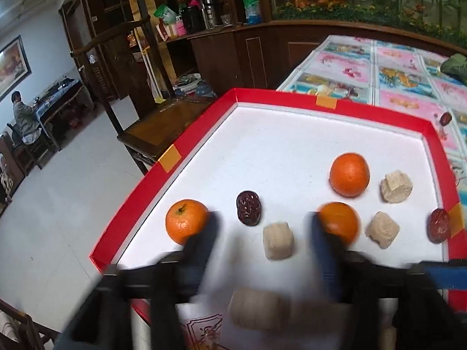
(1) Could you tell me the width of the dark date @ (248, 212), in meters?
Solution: 0.019 m
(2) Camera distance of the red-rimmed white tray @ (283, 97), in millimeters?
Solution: 256 mm
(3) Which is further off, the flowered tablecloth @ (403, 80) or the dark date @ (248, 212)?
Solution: the flowered tablecloth
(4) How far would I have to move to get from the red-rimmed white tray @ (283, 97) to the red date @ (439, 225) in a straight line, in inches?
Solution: 8.7 in
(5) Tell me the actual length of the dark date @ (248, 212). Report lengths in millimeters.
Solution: 27 mm
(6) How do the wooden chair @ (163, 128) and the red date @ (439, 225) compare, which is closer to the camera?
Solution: the red date
